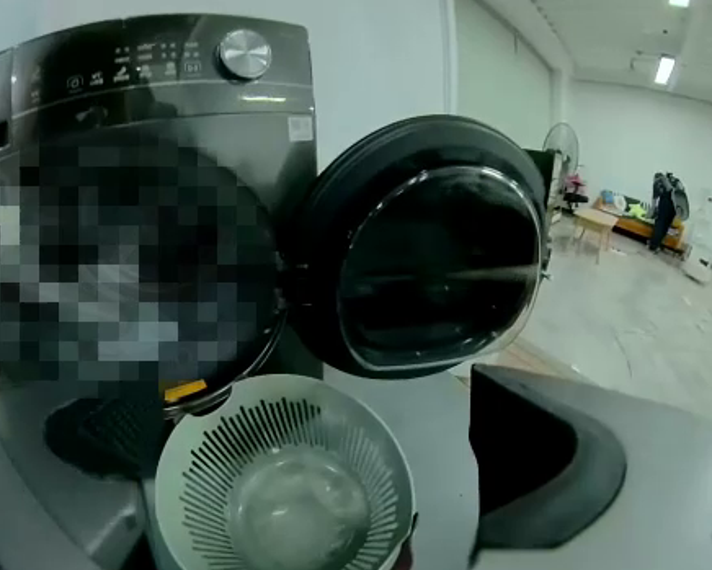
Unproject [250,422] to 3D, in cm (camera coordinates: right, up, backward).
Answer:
(-19.6, -27.7, -43.4)

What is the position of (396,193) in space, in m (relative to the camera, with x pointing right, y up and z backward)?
(0.049, 0.106, -0.278)

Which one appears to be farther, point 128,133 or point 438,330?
point 438,330

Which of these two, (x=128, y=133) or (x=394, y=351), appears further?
(x=394, y=351)

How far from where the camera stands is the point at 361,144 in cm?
27.4

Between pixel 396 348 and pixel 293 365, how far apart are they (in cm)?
24.0

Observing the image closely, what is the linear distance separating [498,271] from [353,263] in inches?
9.38

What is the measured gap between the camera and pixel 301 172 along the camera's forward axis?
0.320 m

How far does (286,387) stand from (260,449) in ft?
0.698

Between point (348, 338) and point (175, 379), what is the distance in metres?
0.305

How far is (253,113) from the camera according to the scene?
0.791 ft

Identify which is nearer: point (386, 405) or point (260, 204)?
point (260, 204)

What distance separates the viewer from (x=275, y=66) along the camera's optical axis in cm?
22.8

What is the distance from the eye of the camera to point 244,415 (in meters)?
0.419

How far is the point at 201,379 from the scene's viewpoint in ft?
1.240

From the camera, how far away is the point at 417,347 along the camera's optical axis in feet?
1.292

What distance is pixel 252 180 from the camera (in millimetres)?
281
